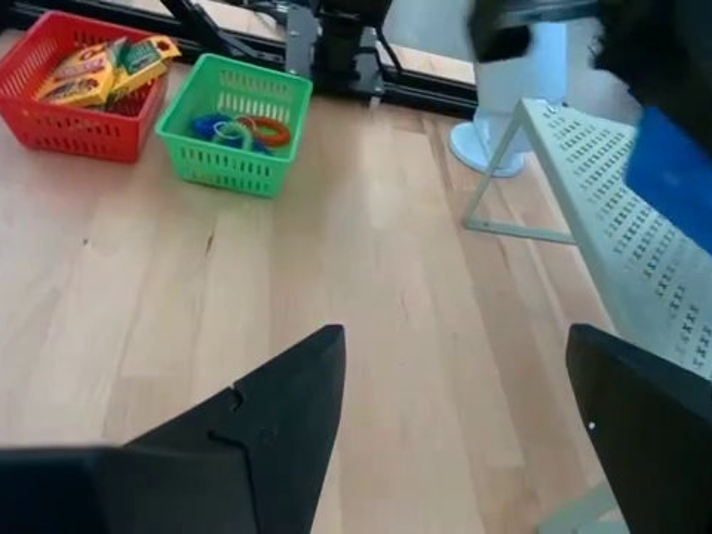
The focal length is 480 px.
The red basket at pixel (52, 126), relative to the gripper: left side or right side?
The lateral correction needed for the red basket at pixel (52, 126) is to the left.

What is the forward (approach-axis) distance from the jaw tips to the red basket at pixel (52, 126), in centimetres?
In the pointing direction, the distance still to close between the jaws and the red basket at pixel (52, 126) is 31.5 cm.

